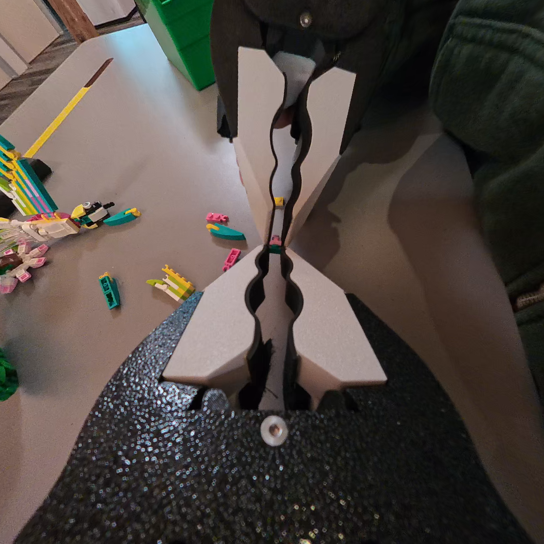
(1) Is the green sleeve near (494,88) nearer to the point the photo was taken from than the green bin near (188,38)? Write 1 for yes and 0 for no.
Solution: 1
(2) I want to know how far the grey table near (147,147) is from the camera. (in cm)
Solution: 31.0 cm.
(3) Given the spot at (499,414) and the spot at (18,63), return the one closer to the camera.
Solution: The spot at (499,414).
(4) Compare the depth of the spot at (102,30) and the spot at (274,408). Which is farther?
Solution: The spot at (102,30).
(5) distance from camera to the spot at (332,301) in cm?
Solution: 9.2 cm.
